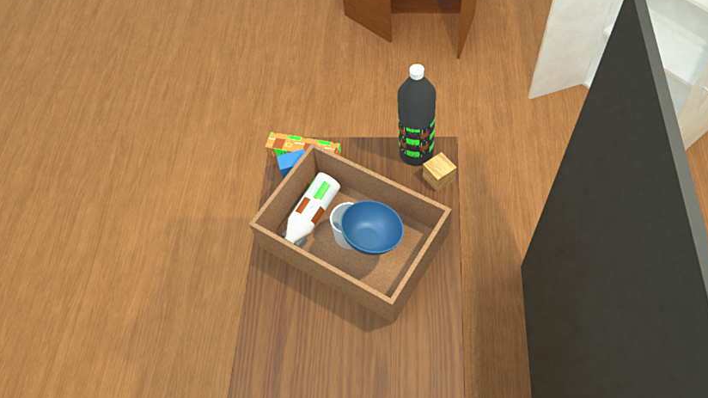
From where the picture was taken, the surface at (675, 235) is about ninety-one centimetres away.
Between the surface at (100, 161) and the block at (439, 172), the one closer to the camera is the block at (439, 172).
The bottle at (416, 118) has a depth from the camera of one hundred thirty-five centimetres.
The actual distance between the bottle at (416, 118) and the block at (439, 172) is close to sixteen centimetres.
